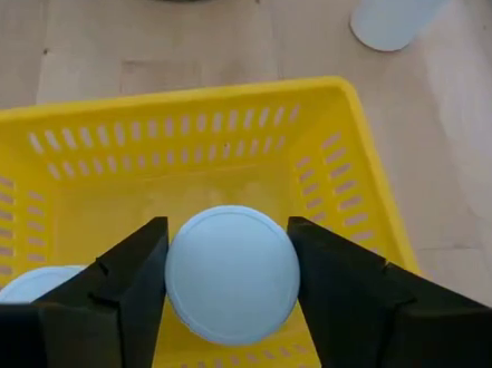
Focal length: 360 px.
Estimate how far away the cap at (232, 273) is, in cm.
9.2
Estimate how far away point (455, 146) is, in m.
0.21
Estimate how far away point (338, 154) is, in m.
0.16
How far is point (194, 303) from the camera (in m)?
0.09
